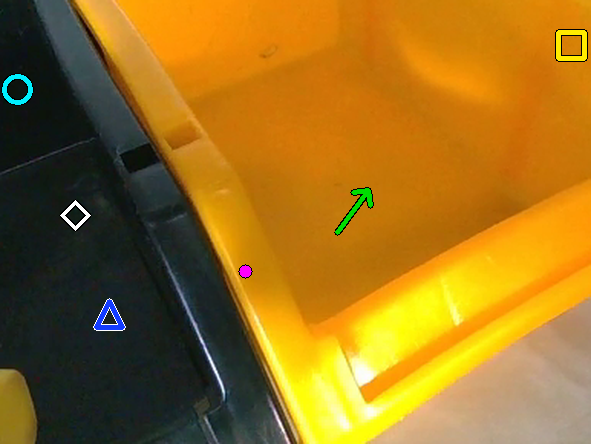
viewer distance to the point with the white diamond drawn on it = 0.225m
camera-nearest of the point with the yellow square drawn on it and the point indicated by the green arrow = The point with the yellow square drawn on it
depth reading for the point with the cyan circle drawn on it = 0.219m
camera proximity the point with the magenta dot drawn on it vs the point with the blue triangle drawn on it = The point with the magenta dot drawn on it
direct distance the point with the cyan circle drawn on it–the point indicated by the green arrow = 0.132m
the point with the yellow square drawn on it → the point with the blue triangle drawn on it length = 0.160m
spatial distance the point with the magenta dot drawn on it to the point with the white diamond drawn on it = 0.130m
